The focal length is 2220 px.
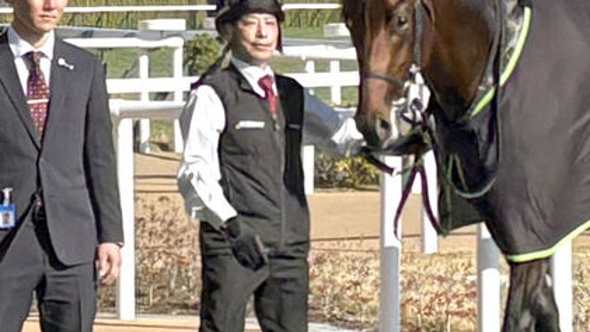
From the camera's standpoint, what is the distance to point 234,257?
6.14 metres

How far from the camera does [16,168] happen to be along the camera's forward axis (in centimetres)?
577

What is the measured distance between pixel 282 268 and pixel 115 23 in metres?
39.9

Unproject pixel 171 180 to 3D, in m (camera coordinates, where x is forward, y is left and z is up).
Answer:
(15.56, 0.86, -0.10)

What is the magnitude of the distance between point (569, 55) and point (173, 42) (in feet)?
36.2

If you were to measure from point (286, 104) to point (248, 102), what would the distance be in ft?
0.57

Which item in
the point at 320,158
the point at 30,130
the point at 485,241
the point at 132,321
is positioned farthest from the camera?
the point at 320,158

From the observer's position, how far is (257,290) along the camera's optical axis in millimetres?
6263

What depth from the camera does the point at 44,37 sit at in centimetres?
582

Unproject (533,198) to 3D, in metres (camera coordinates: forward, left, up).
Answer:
(6.36, -0.68, -0.09)

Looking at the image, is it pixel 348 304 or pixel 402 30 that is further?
pixel 348 304

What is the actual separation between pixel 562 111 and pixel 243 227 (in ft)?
3.37

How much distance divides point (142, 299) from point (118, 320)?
2.08ft

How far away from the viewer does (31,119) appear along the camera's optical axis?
5769mm

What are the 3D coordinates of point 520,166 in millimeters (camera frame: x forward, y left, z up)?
(6339, -643, 0)

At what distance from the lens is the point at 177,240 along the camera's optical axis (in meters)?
11.1

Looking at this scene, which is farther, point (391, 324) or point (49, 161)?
point (391, 324)

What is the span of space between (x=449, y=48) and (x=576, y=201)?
0.60 m

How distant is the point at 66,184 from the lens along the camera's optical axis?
5.80m

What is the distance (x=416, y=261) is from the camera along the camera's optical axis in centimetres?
1172

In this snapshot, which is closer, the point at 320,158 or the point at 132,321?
the point at 132,321

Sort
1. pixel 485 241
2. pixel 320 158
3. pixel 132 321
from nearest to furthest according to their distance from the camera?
pixel 485 241 < pixel 132 321 < pixel 320 158

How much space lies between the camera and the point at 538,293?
6502 mm
